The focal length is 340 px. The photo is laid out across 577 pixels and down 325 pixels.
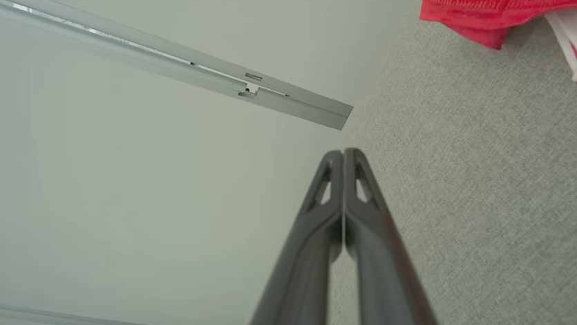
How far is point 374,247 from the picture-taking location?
0.230 ft

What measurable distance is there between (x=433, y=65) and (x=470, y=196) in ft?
0.402

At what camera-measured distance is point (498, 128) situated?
0.181 m

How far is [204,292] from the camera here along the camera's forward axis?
1.220 meters

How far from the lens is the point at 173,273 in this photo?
3.806ft

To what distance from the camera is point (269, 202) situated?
0.971 metres

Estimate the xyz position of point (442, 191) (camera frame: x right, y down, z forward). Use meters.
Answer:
(0.102, 0.019, 0.216)

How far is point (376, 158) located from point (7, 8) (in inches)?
30.87

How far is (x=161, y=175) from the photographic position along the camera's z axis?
0.919 metres

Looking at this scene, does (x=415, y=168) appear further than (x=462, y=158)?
Yes

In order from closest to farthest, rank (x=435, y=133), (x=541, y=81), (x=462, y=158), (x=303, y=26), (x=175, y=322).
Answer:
(x=541, y=81) → (x=462, y=158) → (x=435, y=133) → (x=303, y=26) → (x=175, y=322)

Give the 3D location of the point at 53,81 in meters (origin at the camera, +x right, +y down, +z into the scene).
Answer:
(-0.501, -0.174, 0.770)

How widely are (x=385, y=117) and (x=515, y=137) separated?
0.162m

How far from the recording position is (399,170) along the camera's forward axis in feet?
0.893

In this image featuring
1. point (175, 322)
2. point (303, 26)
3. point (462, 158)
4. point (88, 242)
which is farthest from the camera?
point (175, 322)

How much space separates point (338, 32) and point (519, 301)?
619 mm

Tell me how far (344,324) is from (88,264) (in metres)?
1.070

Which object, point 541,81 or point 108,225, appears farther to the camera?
point 108,225

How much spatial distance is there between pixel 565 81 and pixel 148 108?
0.800 metres

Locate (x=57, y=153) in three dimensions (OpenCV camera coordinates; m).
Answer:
(-0.555, -0.025, 0.884)

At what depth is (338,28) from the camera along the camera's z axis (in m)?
0.669

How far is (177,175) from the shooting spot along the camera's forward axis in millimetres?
921

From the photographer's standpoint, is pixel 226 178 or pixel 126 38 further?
pixel 226 178
